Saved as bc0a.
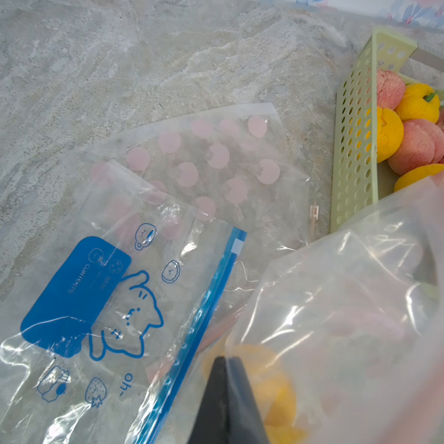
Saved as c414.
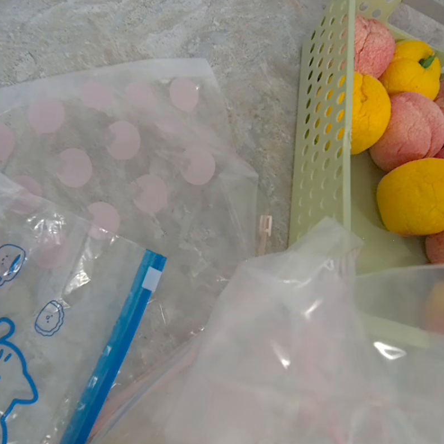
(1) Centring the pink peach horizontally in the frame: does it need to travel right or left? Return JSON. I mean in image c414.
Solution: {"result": "left"}
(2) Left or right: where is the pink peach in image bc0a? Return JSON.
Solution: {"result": "right"}
